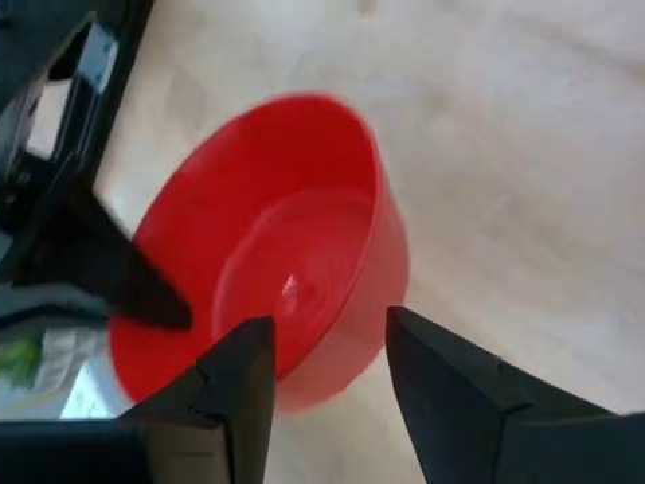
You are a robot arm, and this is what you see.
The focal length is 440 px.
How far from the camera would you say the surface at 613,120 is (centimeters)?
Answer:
21.0 cm
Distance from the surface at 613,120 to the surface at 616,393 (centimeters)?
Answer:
12.8 cm
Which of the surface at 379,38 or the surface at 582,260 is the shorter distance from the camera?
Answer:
The surface at 582,260
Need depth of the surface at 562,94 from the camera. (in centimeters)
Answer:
22.1 cm
